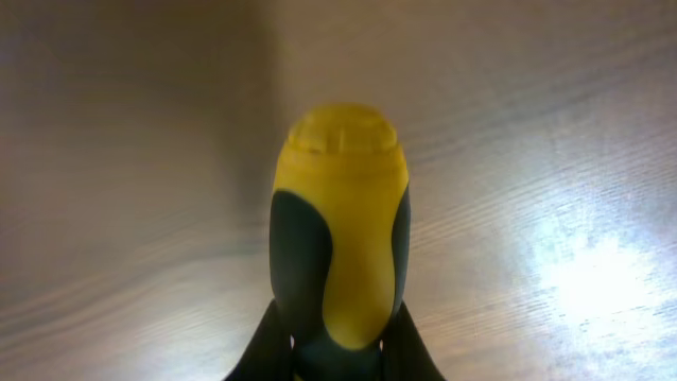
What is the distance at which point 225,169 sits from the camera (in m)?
0.16

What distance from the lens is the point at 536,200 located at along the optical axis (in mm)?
146

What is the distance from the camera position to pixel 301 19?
0.440 feet

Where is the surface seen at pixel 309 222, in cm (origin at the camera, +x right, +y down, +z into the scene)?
(-0.6, 0.6, 6.9)

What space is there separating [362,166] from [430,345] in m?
0.15

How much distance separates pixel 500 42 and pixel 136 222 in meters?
0.19

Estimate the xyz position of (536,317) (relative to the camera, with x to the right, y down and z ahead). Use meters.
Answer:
(0.095, 0.061, 0.166)

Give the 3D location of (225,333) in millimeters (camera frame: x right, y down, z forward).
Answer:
(-66, 84, 200)

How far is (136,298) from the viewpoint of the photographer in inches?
7.90

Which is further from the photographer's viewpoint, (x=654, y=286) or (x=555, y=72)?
(x=654, y=286)

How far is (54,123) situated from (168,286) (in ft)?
0.33

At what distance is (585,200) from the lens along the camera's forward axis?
0.14 meters

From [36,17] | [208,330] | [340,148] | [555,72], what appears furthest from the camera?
[208,330]

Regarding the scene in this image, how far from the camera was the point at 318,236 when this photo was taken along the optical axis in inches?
2.69

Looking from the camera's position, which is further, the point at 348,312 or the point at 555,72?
the point at 555,72

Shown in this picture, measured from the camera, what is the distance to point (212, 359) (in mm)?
209

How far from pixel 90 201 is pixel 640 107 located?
252 millimetres

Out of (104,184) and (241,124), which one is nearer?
(241,124)

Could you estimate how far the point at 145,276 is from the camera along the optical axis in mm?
193

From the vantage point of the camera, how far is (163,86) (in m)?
0.15

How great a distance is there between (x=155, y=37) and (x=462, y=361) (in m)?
0.21

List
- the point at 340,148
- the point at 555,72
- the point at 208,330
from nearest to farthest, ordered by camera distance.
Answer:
the point at 340,148
the point at 555,72
the point at 208,330

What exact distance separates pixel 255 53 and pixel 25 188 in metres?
0.15
